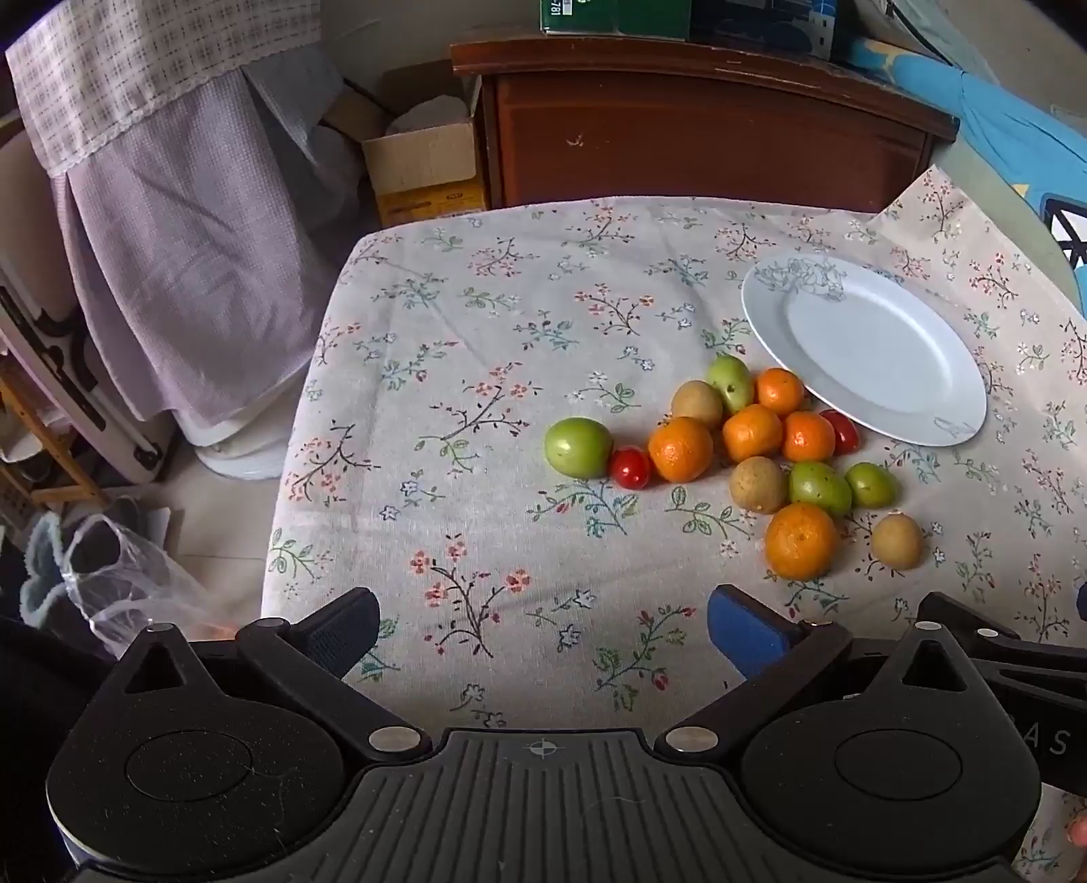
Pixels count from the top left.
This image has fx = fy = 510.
How wide is the green fruit located at 579,443, so I know how far to open the claw?
Approx. 1.2 inches.
How far from the green fruit located at 579,443 is the cloth located at 537,596?
Approx. 2.8 inches.
In terms of depth, which comes first from the camera: the green fruit located at 579,443 or the cardboard box located at 428,173?
The green fruit.
